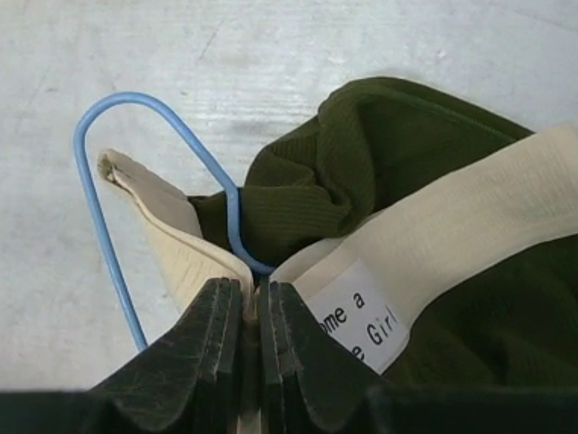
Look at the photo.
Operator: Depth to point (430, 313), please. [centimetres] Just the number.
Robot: 20.8
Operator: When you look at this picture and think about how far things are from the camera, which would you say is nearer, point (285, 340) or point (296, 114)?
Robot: point (285, 340)
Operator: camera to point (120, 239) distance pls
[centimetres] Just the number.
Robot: 26.4
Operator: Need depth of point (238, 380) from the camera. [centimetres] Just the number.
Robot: 11.1
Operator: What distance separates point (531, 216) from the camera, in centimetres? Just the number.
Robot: 19.9
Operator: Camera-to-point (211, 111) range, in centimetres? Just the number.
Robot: 24.9
